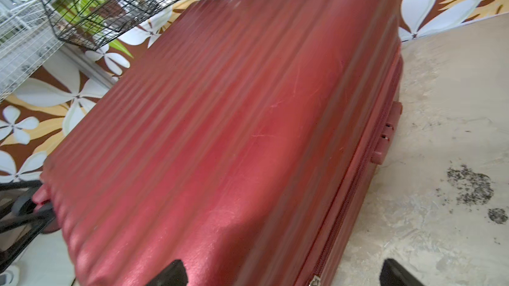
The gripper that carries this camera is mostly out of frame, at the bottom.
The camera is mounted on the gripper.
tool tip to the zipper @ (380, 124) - 215 mm
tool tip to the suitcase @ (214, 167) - 76 mm
